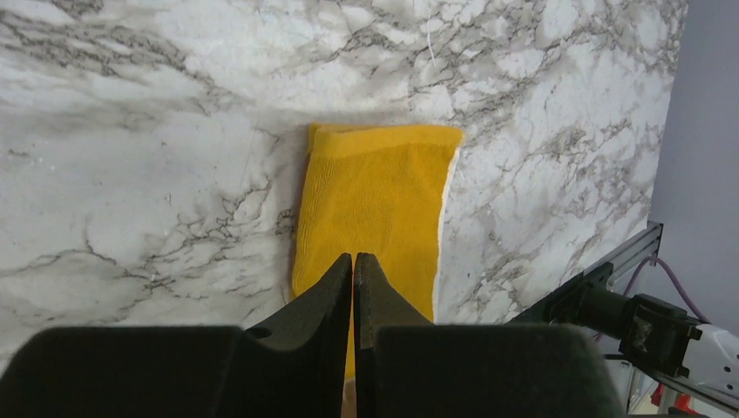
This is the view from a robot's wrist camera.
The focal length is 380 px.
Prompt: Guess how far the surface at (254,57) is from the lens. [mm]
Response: 206 mm

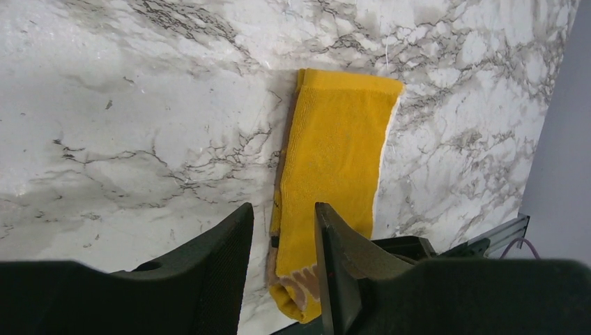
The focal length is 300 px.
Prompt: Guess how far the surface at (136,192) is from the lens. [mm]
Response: 211 mm

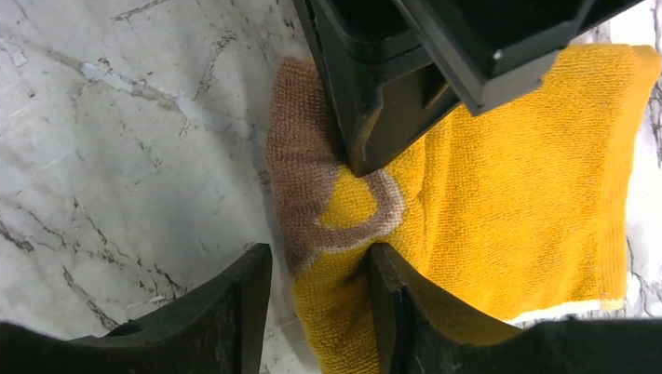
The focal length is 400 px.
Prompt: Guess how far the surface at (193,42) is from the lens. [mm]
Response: 131 mm

